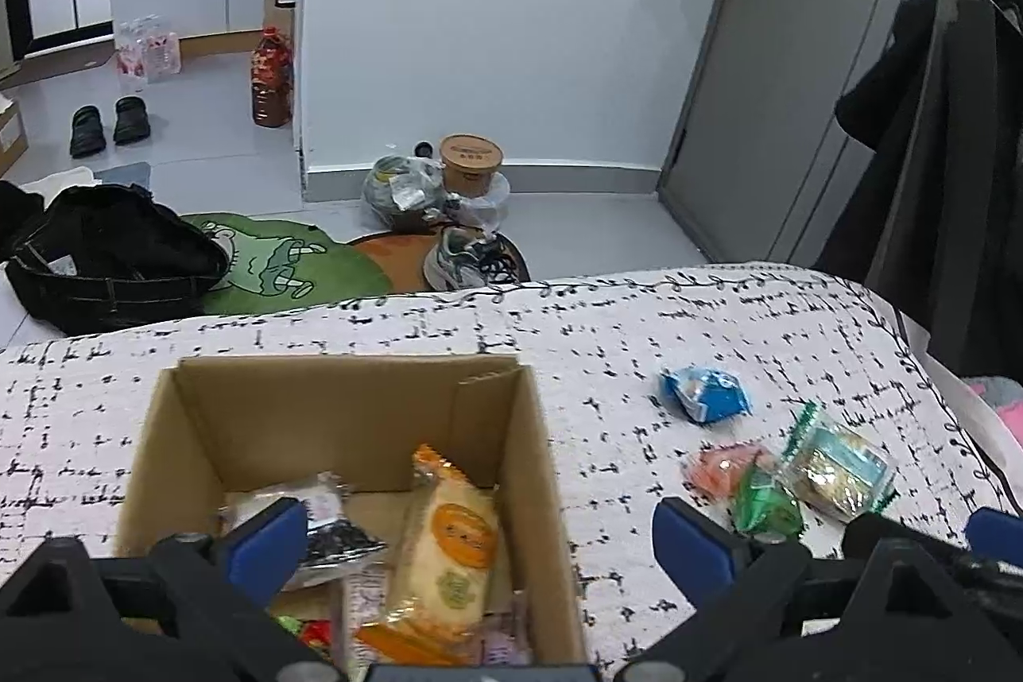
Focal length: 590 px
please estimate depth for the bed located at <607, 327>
I'd say 41.2 cm.
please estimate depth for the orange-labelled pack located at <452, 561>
I'd say 23.0 cm.
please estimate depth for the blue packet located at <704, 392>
I'd say 34.8 cm.
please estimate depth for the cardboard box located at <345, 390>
I'd say 25.0 cm.
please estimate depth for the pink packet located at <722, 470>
I'd say 31.1 cm.
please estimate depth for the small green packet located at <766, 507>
I'd say 27.6 cm.
